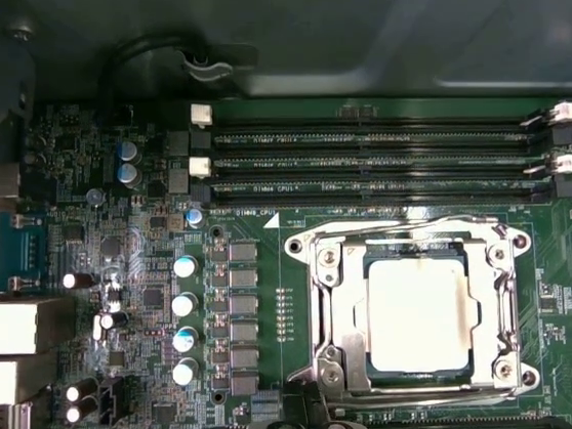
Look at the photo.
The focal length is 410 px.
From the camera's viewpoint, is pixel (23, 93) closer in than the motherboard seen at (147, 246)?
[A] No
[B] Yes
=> [B]
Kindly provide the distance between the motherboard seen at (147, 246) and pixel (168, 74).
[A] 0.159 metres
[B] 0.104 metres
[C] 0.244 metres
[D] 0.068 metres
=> [D]
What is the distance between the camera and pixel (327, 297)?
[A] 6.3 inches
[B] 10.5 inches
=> [A]
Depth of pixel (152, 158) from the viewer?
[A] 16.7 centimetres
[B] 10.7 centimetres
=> [A]
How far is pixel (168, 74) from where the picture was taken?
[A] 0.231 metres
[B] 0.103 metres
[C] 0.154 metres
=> [C]
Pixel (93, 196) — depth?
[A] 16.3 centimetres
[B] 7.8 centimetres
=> [A]
